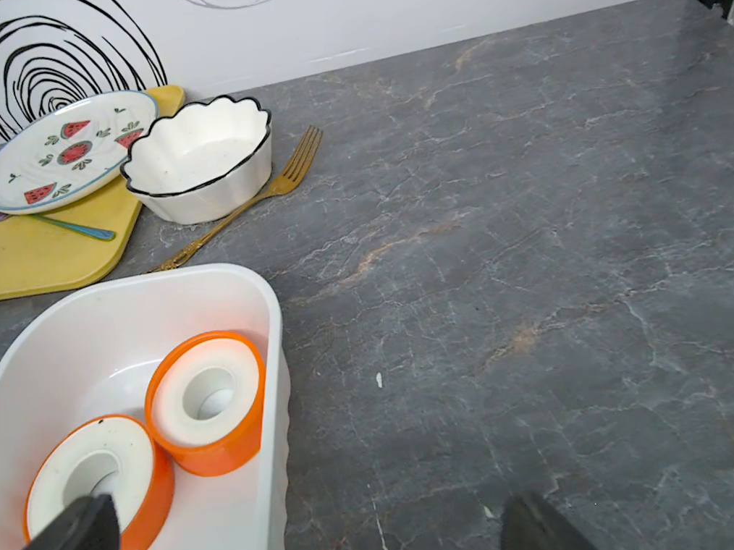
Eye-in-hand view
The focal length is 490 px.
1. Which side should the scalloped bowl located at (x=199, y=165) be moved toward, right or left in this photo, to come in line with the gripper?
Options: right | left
right
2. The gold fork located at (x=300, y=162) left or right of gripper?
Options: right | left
left
